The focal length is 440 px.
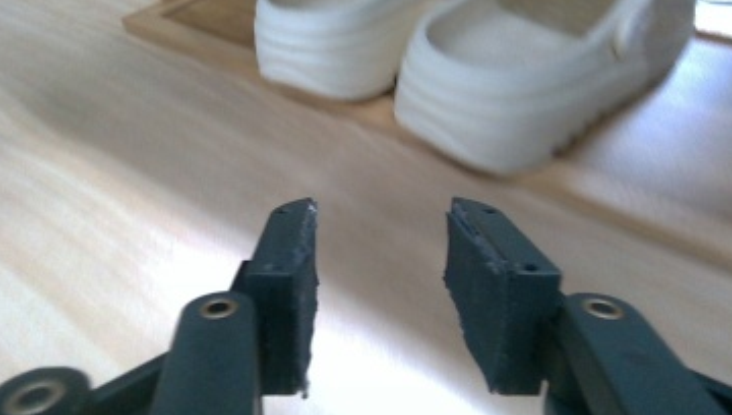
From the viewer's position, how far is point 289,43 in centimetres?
22.8

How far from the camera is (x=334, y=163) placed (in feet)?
0.79

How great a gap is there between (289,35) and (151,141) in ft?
0.34

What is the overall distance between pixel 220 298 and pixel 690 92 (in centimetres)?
31.1

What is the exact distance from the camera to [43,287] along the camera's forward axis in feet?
0.62

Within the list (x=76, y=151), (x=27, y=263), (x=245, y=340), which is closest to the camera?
(x=245, y=340)

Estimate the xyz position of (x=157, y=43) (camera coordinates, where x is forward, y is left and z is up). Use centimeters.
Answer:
(32.8, 15.9, 12.5)

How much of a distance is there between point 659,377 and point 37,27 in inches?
18.06

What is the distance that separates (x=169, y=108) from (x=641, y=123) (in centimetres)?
28.2

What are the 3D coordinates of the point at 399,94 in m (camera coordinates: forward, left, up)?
(0.231, -0.017, 0.059)

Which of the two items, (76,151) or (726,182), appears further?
(76,151)

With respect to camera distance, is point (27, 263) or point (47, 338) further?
point (27, 263)

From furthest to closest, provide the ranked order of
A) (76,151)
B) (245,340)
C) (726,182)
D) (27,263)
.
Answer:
(76,151) → (726,182) → (27,263) → (245,340)

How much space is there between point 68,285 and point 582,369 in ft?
0.68

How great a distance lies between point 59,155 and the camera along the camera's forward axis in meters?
0.25

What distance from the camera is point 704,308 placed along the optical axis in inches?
7.26

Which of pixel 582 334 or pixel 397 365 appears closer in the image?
pixel 582 334

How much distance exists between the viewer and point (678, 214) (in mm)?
207

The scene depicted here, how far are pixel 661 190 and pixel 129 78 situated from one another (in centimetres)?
32.8

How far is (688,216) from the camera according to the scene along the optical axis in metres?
0.21

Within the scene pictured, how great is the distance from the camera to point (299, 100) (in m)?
0.28

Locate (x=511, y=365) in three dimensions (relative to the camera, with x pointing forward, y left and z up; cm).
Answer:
(7.8, -2.5, -2.7)

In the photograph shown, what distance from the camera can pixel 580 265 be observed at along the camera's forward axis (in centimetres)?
19.8
